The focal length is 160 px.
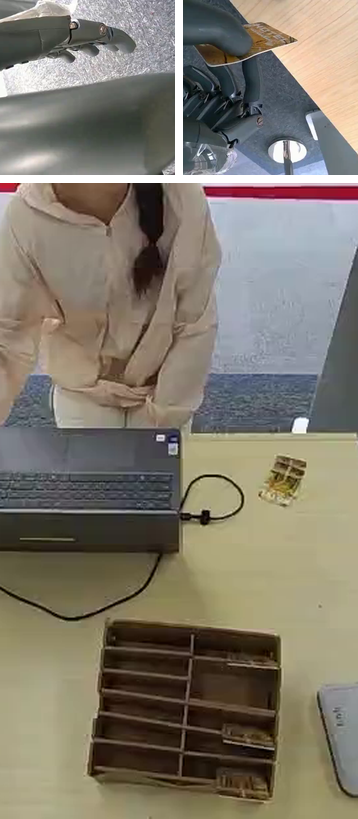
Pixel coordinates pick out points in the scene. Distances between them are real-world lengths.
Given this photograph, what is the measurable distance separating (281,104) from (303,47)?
1000 mm

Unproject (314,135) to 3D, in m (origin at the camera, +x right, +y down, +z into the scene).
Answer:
(0.359, 0.397, 1.361)

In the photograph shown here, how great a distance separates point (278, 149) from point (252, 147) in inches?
9.72

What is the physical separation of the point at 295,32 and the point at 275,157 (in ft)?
4.813

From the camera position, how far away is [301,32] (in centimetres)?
20.5

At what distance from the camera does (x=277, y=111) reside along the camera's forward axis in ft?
4.063

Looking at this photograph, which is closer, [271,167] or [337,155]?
[337,155]

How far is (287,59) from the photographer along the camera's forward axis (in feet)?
0.735

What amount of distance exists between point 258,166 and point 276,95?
92.8cm

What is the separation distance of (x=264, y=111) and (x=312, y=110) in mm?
363

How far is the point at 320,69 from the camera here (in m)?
0.234

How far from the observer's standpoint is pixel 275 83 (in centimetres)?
109.5

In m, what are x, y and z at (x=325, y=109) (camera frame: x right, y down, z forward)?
(0.089, 0.037, 0.275)

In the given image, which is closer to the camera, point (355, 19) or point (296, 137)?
point (355, 19)

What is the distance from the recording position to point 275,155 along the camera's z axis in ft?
4.830

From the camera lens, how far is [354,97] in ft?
0.860

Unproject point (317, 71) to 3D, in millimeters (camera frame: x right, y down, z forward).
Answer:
(66, -23, 236)

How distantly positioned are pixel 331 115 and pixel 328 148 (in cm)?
88.5

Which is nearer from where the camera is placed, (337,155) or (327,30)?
(327,30)

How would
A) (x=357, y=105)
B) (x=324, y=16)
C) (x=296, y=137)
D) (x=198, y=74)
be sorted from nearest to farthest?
1. (x=198, y=74)
2. (x=324, y=16)
3. (x=357, y=105)
4. (x=296, y=137)

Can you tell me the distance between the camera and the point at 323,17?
196mm

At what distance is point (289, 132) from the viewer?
1377 mm

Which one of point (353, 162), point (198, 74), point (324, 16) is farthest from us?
point (353, 162)
